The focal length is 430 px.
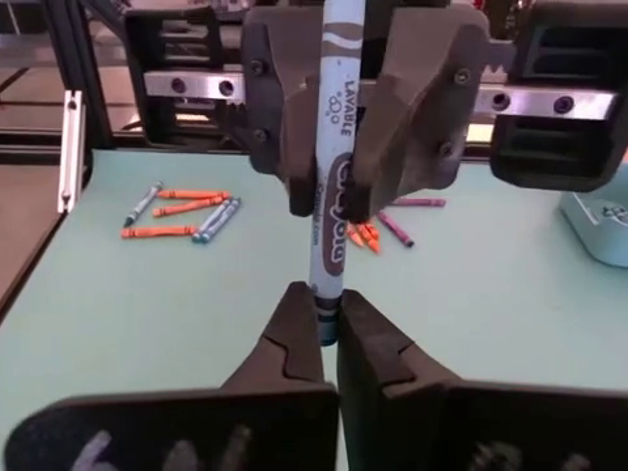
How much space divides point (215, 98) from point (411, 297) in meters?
0.309

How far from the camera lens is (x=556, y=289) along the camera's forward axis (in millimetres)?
451

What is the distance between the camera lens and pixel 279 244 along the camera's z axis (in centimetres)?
47.5

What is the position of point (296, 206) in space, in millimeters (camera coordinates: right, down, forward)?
(-4, -7, 100)

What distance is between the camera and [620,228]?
0.459 meters

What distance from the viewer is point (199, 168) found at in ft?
1.928

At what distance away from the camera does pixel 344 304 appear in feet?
0.312

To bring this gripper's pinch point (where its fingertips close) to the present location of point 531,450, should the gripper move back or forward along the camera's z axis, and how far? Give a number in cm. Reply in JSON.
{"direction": "back", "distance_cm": 7.0}

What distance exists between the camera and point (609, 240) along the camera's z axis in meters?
0.473

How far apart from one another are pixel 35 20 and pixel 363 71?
3.488 meters

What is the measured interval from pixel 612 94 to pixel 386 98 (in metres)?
0.088

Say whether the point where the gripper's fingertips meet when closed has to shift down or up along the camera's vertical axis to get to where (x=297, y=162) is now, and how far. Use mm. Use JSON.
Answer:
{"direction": "up", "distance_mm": 36}

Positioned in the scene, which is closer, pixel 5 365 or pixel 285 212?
pixel 5 365

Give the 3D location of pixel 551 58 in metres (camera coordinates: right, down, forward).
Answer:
(0.083, -0.063, 0.155)

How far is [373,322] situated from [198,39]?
14.1 cm

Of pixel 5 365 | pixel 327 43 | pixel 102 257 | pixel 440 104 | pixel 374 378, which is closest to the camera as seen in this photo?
pixel 374 378

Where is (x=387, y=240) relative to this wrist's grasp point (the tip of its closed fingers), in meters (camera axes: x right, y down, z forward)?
(0.080, -0.013, 0.384)

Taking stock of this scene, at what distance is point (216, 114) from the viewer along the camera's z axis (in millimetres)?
187

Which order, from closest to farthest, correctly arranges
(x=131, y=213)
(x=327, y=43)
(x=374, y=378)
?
1. (x=374, y=378)
2. (x=327, y=43)
3. (x=131, y=213)

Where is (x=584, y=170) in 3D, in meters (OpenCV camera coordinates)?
(0.101, -0.024, 0.166)

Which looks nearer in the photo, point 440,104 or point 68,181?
point 440,104

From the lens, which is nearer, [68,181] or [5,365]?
[5,365]

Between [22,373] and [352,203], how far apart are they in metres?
0.349

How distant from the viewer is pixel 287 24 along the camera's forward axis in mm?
143

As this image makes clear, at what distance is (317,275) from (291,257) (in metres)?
0.359

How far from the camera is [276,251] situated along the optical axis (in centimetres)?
46.3

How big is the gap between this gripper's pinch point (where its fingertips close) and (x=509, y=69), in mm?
115
